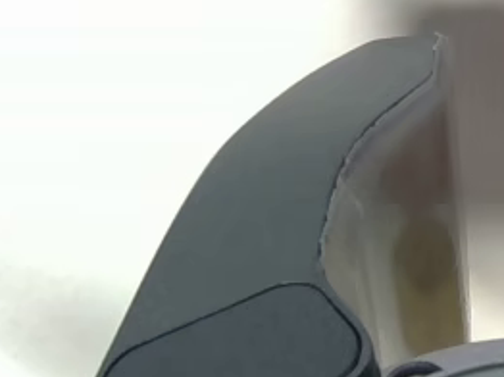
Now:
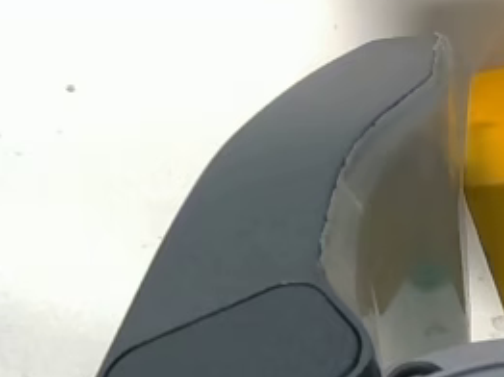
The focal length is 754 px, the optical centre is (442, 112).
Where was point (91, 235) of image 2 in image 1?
hidden
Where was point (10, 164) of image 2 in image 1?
hidden
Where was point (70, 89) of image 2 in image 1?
hidden
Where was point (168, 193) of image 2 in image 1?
hidden
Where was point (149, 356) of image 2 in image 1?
on the gripper
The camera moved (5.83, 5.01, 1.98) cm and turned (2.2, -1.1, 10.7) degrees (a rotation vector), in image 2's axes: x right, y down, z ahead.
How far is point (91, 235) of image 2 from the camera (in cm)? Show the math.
Match in image 1: hidden, so can't triangulate
Depth by eye: about 21.4 cm
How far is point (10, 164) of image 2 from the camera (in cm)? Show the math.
Match in image 1: hidden, so can't triangulate
Depth by eye: about 20.0 cm
